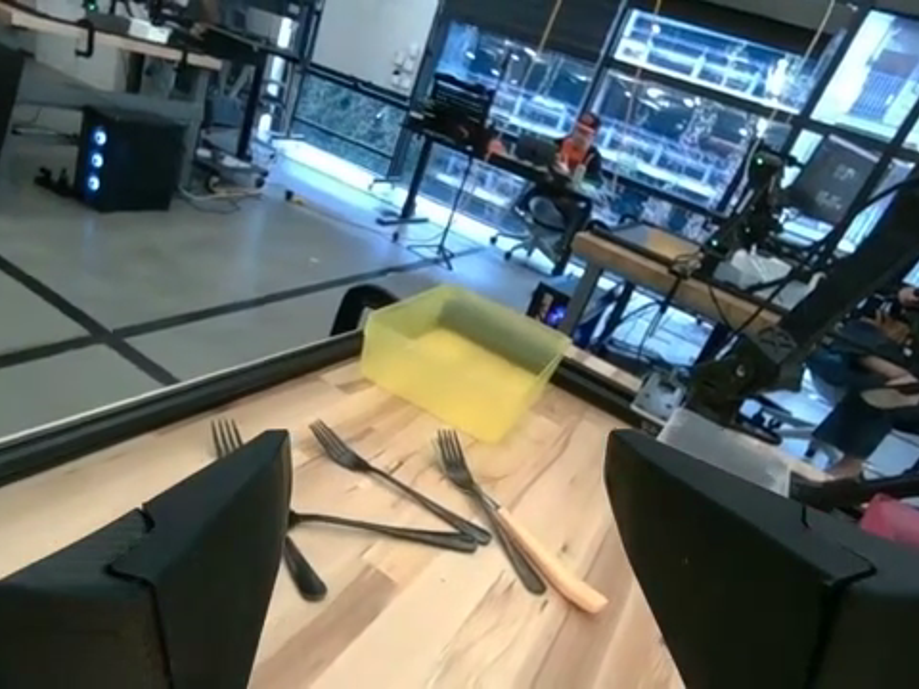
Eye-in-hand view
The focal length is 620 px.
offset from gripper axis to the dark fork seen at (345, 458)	Left: 52 millimetres / down: 210 millimetres.
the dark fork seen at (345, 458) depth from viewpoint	527 millimetres.
